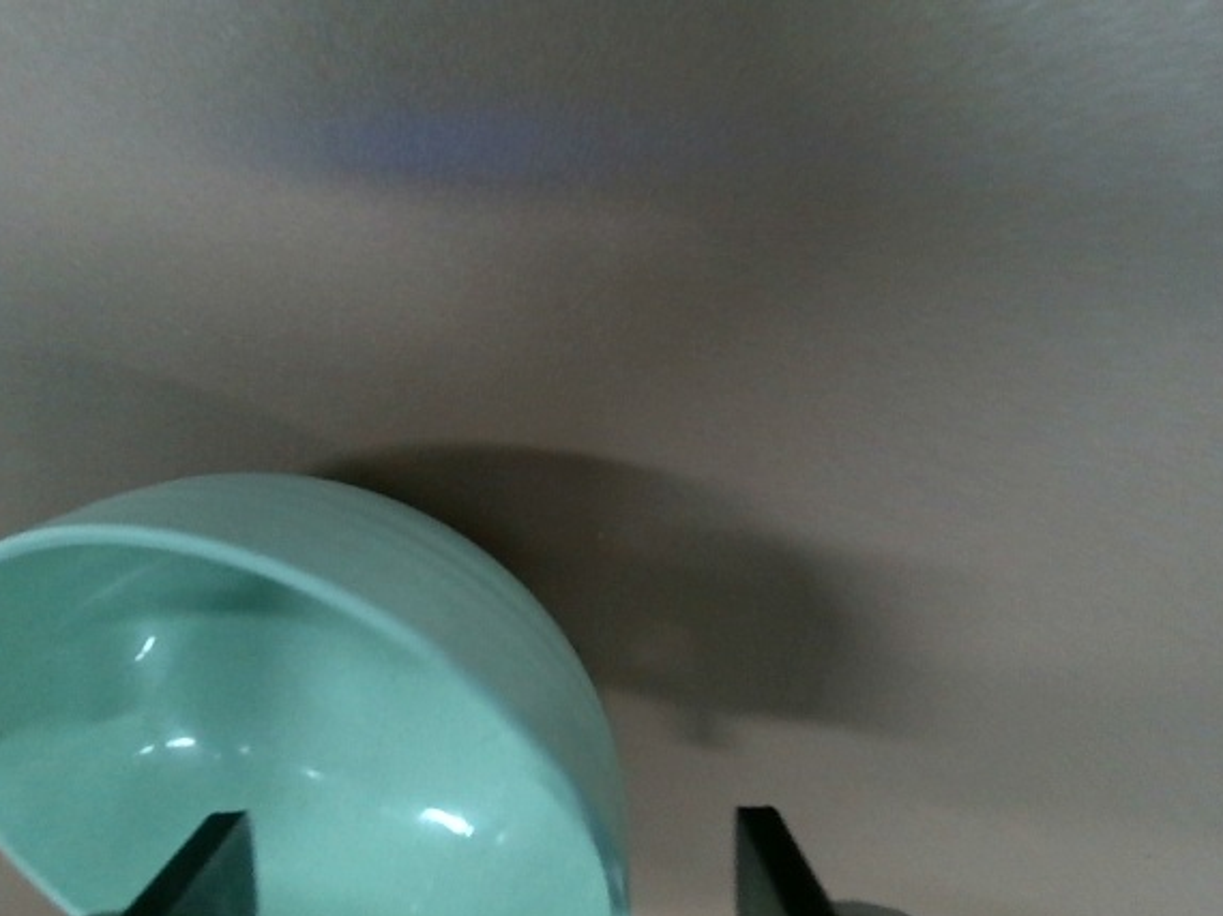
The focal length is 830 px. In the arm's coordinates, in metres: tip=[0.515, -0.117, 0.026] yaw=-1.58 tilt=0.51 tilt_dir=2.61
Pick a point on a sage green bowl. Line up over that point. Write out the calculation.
Sage green bowl: pixel (286, 648)
Spot straight below the gripper: (527, 743)
Offset right in the picture: about -0.059 m
Offset up in the picture: about 0.011 m
Picture right, in the arm's axes = (cos(yaw), sin(yaw)) = (cos(-1.58), sin(-1.58)) = (-0.009, -1.000)
Picture up, in the arm's axes = (-sin(yaw), cos(yaw)) = (1.000, -0.009)
Move = offset right * picture right + offset up * picture up = -0.059 * (-0.009, -1.000) + 0.011 * (1.000, -0.009) = (0.012, 0.059) m
Target = tip + move = (0.515, -0.117) + (0.012, 0.059) = (0.527, -0.058) m
Length of the move = sqrt(0.012^2 + 0.059^2) = 0.060 m
Lined up before moving (within 0.02 m)? 0.060 >= 0.02, so no
